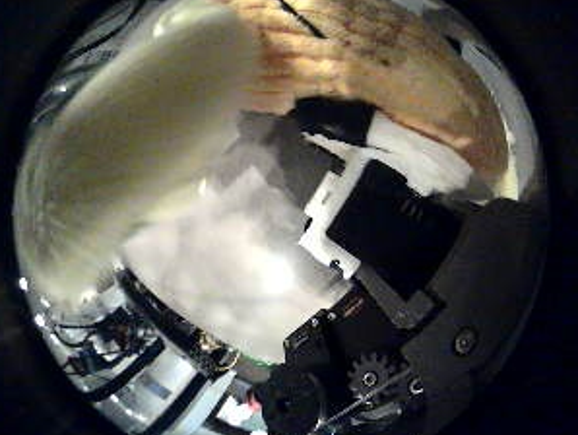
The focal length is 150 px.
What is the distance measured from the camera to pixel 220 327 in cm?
18.7

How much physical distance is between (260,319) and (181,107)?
231 millimetres

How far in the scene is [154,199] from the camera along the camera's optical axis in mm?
133

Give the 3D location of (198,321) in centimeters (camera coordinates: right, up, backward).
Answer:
(-16.9, -20.1, -21.1)

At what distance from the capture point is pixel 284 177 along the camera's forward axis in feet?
0.290

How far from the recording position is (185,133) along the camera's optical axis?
95 mm

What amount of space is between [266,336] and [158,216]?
20.7cm

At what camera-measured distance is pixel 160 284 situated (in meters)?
0.215

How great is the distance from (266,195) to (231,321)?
18.4 centimetres

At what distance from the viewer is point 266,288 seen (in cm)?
12.3

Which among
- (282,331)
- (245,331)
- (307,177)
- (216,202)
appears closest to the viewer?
(307,177)

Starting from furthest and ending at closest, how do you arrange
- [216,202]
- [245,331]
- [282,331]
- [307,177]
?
[245,331] → [282,331] → [216,202] → [307,177]

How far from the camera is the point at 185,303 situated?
0.657ft

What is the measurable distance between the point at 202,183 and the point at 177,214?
56 mm

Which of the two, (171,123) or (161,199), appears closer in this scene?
(171,123)

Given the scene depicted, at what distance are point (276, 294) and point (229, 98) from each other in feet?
0.532

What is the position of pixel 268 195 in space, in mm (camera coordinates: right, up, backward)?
(-13, 15, -94)

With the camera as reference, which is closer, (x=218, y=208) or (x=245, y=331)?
(x=218, y=208)

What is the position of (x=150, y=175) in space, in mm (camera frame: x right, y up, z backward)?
(-164, 48, -124)

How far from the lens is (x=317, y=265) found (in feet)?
0.335

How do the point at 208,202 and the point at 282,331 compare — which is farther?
the point at 282,331

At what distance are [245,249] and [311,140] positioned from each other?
9.3 centimetres

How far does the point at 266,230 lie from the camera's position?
0.339ft
